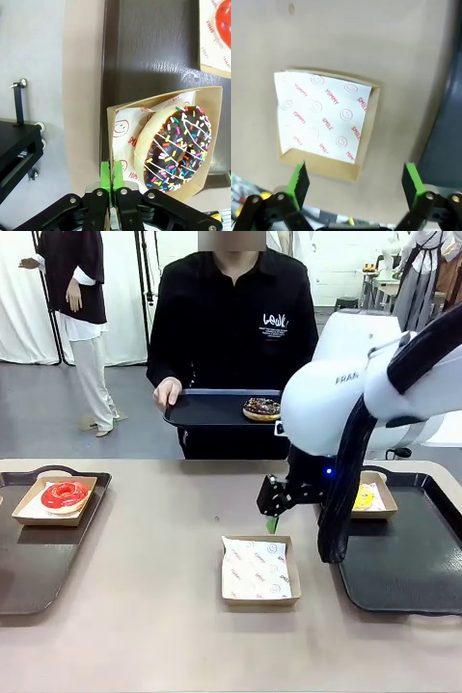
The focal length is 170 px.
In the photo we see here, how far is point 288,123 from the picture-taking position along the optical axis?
251 millimetres

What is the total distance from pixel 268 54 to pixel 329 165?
0.648 ft

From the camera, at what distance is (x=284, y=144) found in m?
0.26

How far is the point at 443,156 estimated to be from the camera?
233 mm

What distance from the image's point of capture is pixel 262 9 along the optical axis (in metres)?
0.22

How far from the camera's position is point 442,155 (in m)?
0.23

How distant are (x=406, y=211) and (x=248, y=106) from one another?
35.0cm

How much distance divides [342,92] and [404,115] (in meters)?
0.09

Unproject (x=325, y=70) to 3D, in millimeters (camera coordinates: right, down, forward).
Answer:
(-29, -62, 233)

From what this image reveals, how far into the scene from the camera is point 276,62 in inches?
9.55

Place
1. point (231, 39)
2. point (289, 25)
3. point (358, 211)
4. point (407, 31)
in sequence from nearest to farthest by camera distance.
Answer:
1. point (407, 31)
2. point (289, 25)
3. point (231, 39)
4. point (358, 211)

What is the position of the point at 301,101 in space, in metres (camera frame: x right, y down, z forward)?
(-0.064, -0.019, 0.240)

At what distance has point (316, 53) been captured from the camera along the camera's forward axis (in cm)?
22.8

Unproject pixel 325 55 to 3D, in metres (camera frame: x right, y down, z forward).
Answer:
(-0.028, -0.081, 0.227)

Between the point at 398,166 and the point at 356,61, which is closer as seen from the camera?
the point at 356,61

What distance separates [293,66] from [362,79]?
0.10m

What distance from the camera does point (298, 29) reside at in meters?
0.22

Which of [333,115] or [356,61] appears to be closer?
[356,61]

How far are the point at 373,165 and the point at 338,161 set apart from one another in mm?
56

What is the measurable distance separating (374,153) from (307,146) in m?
0.11

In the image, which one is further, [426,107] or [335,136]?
[335,136]

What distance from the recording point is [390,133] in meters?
0.24

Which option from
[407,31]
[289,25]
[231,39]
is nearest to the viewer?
[407,31]
